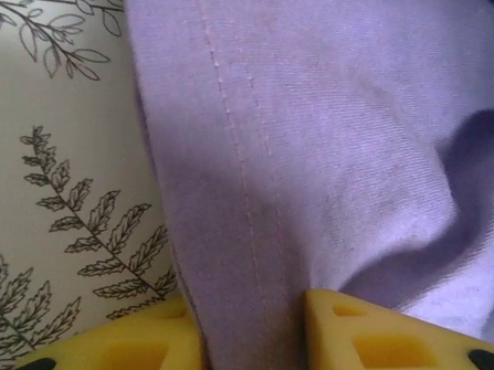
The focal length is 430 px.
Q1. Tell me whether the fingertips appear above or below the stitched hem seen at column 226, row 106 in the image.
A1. Below.

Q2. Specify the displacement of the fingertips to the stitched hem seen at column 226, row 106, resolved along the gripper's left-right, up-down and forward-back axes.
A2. Left 0.3 inches, up 1.6 inches, forward 0.6 inches.

